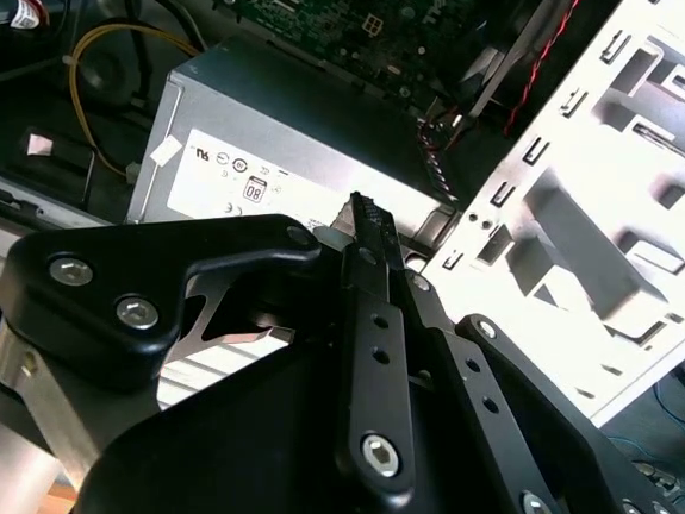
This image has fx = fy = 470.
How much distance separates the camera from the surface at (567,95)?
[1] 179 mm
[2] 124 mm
[1]
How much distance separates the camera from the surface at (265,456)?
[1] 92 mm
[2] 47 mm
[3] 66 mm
[3]
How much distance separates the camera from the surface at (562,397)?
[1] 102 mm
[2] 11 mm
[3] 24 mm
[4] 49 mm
[1]
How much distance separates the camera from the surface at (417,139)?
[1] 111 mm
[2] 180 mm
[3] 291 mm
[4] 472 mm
[3]
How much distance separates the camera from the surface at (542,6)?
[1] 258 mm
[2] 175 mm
[2]
